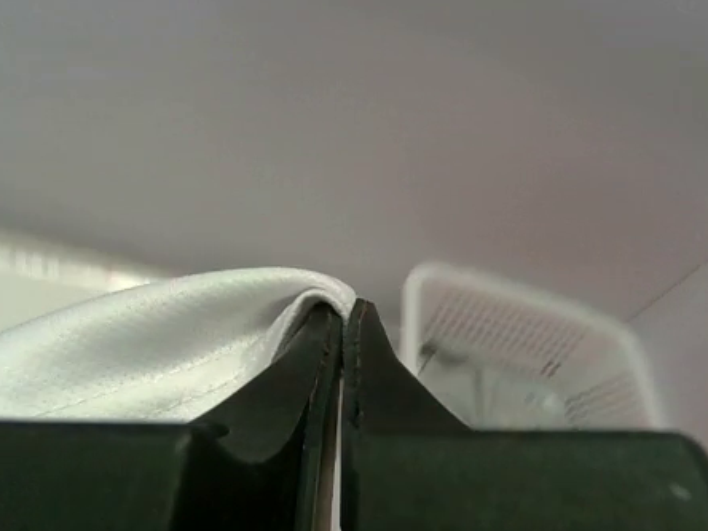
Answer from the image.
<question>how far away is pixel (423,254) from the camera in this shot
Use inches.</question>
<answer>22.5 in</answer>
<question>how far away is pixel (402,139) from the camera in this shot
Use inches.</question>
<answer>18.3 in</answer>
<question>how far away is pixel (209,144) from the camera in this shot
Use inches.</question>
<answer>18.7 in</answer>
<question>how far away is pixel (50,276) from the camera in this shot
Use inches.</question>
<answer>19.9 in</answer>
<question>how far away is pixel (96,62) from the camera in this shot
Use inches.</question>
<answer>16.5 in</answer>
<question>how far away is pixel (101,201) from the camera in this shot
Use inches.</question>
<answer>20.7 in</answer>
